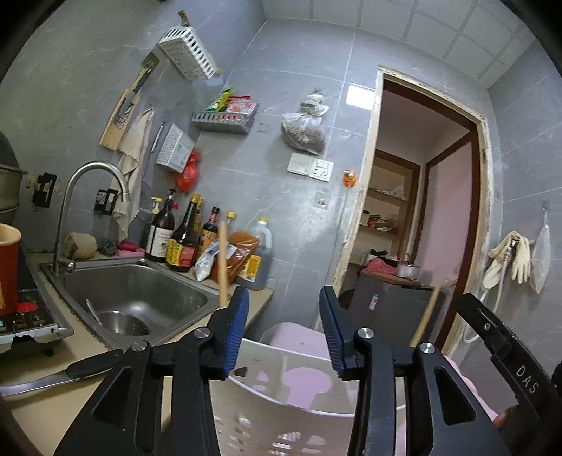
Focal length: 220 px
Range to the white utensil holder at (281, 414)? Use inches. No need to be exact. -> 4 in
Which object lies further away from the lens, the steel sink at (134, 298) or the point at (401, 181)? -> The point at (401, 181)
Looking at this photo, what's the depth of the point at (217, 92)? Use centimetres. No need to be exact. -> 87 cm
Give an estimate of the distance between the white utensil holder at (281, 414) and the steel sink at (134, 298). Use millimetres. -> 649 mm
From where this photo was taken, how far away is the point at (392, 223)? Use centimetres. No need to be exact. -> 205 cm
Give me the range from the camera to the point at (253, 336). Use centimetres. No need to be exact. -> 83 cm
